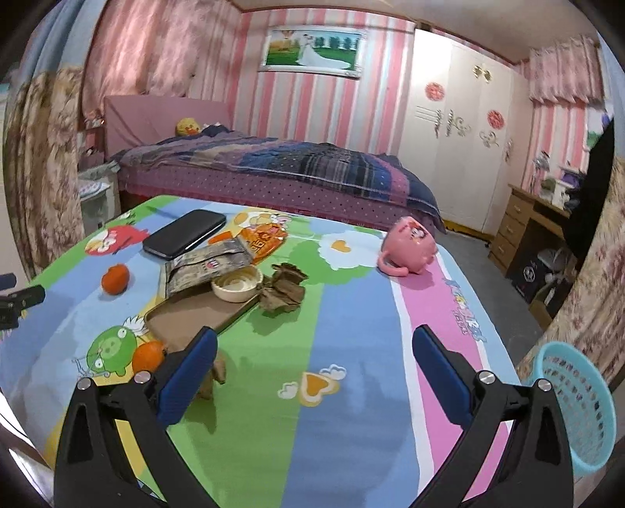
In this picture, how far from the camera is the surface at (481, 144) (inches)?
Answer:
73.9 in
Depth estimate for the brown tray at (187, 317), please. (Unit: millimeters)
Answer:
221 mm
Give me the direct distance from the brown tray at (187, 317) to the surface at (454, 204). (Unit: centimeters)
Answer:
268.5 cm
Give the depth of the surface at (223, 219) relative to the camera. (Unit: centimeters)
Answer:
40.9 cm
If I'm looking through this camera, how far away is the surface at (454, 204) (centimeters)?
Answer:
224.4 cm
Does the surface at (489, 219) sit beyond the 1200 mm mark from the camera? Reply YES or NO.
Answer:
YES
